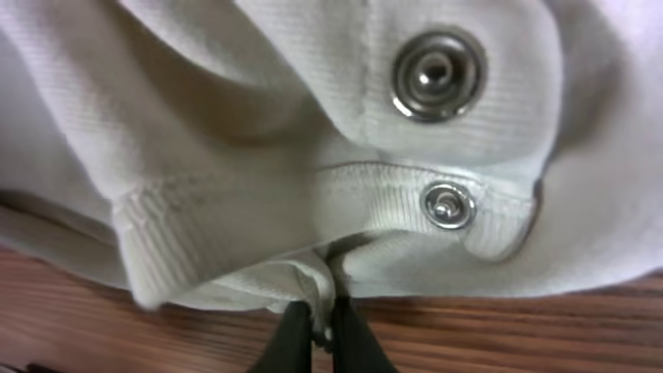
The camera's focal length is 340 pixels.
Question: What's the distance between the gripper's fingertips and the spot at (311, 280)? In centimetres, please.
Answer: 1

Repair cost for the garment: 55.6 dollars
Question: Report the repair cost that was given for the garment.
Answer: The repair cost for the garment is 55.6 dollars.

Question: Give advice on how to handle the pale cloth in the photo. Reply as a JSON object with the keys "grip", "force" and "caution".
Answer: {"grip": "pinch a fold of the fabric", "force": "gentle", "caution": "avoid pulling hard near the metal snaps"}

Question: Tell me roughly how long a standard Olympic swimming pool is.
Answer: A standard Olympic swimming pool is 50 metres long.

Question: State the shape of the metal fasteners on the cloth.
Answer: Round

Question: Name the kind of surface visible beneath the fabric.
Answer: Brown wood-grain surface

